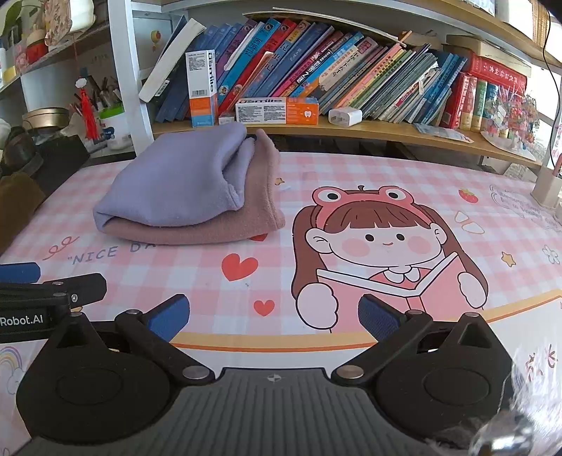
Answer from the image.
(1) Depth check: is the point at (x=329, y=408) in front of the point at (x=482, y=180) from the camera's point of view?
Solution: Yep.
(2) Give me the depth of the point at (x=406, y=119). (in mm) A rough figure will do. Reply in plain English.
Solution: The z-distance from the camera to the point at (x=406, y=119) is 466 millimetres.
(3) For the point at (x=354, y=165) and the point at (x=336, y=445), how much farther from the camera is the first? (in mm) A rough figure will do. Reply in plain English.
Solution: Seen from the camera, the point at (x=354, y=165) lies further off than the point at (x=336, y=445) by about 360 millimetres.
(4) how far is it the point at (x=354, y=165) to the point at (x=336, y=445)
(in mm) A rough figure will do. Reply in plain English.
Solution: Going straight from the point at (x=354, y=165) to the point at (x=336, y=445) covers 407 millimetres.
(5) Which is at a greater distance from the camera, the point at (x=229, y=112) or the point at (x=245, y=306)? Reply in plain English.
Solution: In this photo, of the point at (x=229, y=112) and the point at (x=245, y=306), the more distant one is the point at (x=229, y=112).
